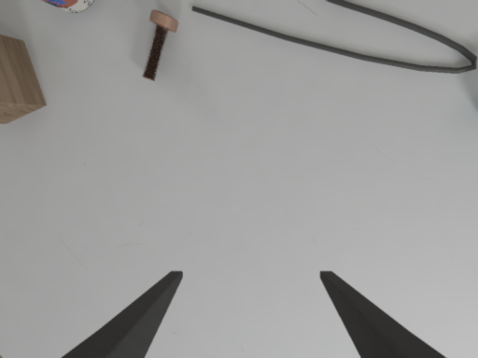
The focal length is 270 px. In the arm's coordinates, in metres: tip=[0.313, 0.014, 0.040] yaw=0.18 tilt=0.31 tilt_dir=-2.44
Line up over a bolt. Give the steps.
Bolt: at (161, 28)
Going straight down, the gripper lands at: (278, 218)
Offset right in the image ≈ -0.079 m
Offset up in the image ≈ 0.135 m
Image right, in the arm's axes = (cos(yaw), sin(yaw)) = (cos(0.18), sin(0.18)) = (0.984, 0.179)
Image up, in the arm's axes = (-sin(yaw), cos(yaw)) = (-0.179, 0.984)
Move = offset right × image right + offset up × image up = -0.079 × (0.984, 0.179) + 0.135 × (-0.179, 0.984) = (-0.102, 0.119) m
Target = tip + move = (0.313, 0.014) + (-0.102, 0.119) = (0.211, 0.133) m
Distance to move = √((-0.102)² + 0.119²) = 0.157 m
Lined up before the move (within 0.02 m)? 0.157 ≥ 0.02, so no
